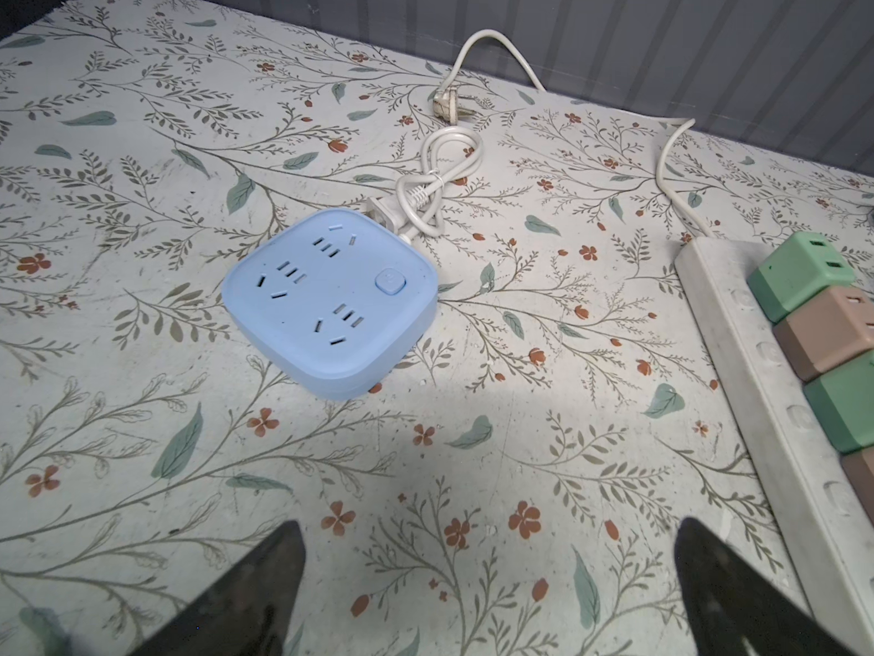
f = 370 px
Question: Would 4 inches of travel straight ahead put the fingertips short of the green two-port charger cube @ column 803, row 266?
Answer: yes

Question: Are my jaws positioned on the left of the green two-port charger cube @ column 803, row 266?
Answer: yes

Question: To drag the white power strip across to the green two-port charger cube @ column 803, row 266, does it go up or down in the image?
Answer: up

Question: gripper needs to avoid the white power strip — move left or right?
Answer: left

